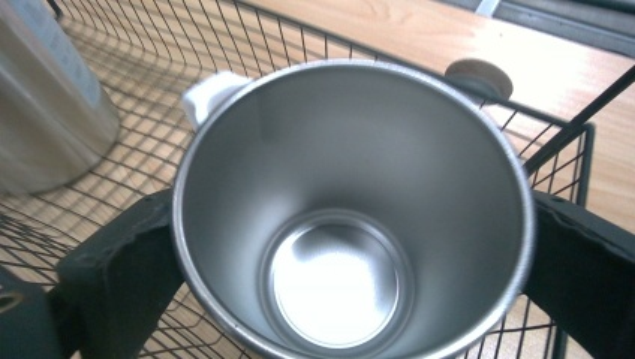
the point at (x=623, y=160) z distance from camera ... 20.8 centimetres
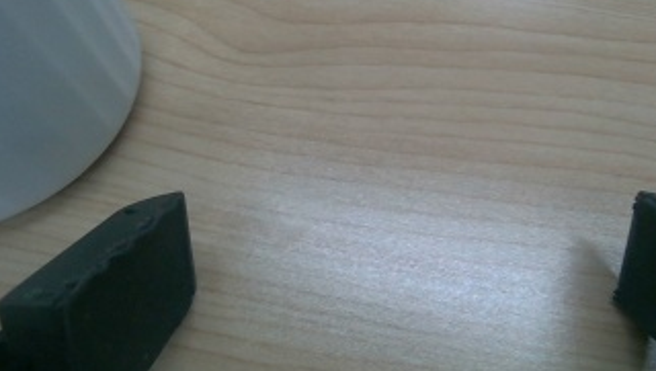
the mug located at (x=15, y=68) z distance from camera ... 8.6 centimetres
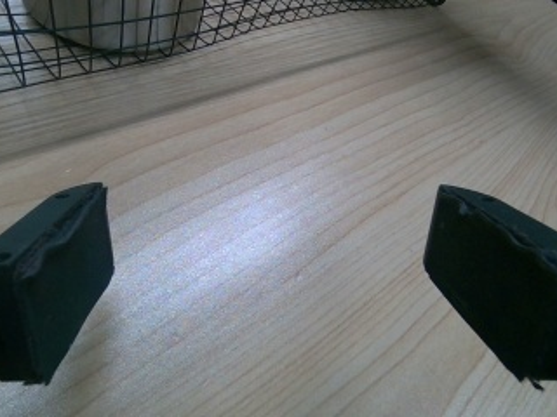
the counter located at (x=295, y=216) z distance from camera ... 15.7 centimetres
